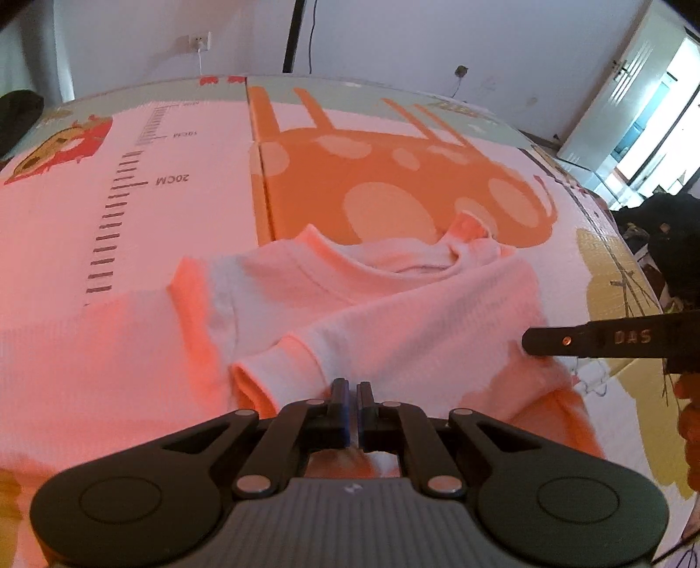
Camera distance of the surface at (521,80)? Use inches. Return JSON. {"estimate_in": 59.3}
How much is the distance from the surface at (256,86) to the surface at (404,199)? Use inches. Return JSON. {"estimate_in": 13.2}
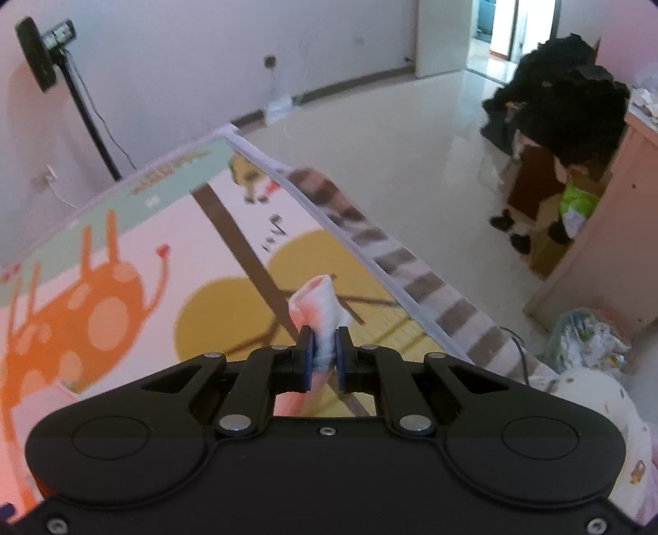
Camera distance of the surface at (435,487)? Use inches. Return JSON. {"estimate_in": 1.5}
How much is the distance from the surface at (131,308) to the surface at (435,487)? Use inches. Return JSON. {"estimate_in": 15.3}
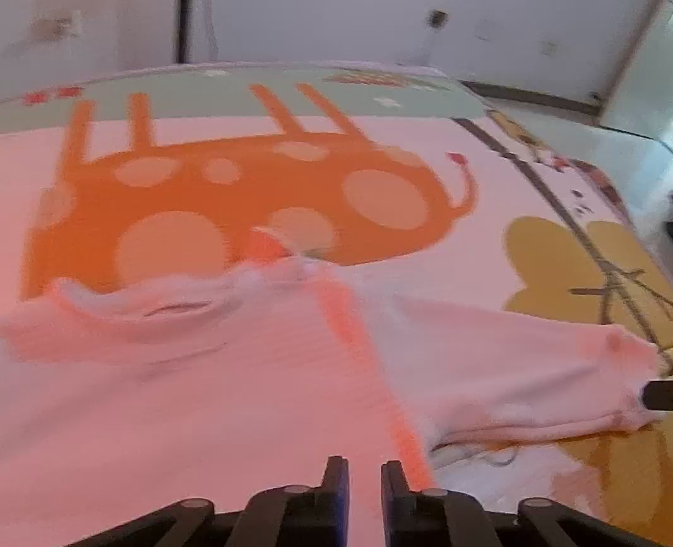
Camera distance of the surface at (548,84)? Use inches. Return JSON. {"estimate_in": 84.6}
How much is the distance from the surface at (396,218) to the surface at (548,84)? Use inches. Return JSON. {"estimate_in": 89.0}
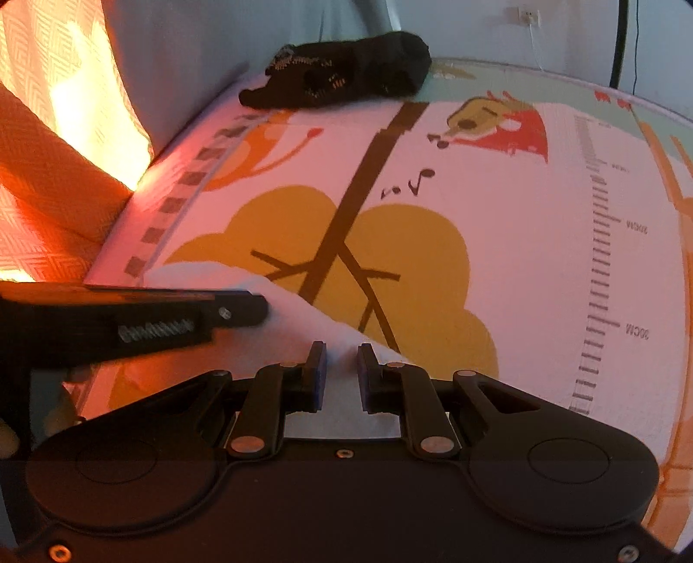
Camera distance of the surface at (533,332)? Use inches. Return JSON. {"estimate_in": 8.6}
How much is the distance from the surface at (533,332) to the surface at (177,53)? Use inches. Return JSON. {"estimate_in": 28.7}
